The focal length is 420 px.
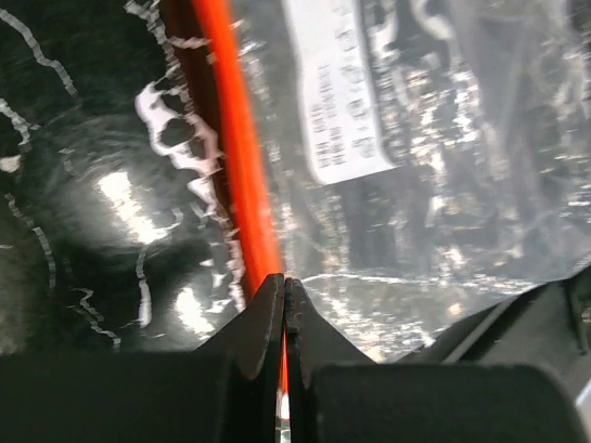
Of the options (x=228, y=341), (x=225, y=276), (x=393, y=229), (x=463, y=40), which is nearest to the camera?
(x=228, y=341)

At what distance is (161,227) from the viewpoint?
0.579 ft

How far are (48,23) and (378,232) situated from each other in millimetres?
179

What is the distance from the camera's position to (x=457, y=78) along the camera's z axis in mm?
266

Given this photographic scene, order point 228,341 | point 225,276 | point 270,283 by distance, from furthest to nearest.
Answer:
1. point 225,276
2. point 270,283
3. point 228,341

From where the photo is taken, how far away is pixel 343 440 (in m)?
0.03

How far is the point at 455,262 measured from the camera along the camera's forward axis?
0.28 meters

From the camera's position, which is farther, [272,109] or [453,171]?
[453,171]

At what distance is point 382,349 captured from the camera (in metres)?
0.24

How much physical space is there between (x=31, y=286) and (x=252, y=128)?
10.6 centimetres

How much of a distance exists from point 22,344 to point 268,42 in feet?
0.53

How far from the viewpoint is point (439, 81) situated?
258 millimetres

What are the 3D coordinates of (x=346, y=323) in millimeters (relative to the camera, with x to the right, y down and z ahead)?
(27, 55, 227)

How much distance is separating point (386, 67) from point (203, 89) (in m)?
0.11

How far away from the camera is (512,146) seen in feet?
0.99

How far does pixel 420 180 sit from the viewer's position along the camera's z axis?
254 mm

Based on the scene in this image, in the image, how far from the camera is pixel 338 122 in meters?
0.22

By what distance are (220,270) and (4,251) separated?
83mm

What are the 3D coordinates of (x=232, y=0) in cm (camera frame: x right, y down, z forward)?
(-2.8, -9.7, 18.7)

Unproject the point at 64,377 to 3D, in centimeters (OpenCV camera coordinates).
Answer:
(-1.8, 1.2, 3.3)

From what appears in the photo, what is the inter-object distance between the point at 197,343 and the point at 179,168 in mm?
78

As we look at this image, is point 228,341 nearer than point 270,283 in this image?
Yes

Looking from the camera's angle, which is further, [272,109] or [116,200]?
[272,109]
